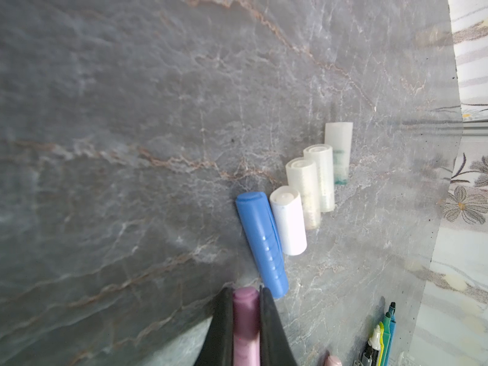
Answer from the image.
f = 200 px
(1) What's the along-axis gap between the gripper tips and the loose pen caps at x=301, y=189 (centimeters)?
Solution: Approx. 3.2 centimeters.
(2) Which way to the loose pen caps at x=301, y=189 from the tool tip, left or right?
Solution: Right, I think.
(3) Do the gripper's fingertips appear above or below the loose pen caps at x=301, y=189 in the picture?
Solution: The gripper's fingertips appear below the loose pen caps at x=301, y=189 in the picture.
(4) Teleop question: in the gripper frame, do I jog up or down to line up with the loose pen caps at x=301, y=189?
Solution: It's up in the gripper's frame.
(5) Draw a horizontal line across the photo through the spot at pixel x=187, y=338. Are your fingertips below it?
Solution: No.
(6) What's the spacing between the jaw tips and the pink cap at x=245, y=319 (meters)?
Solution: About 0.021 meters.
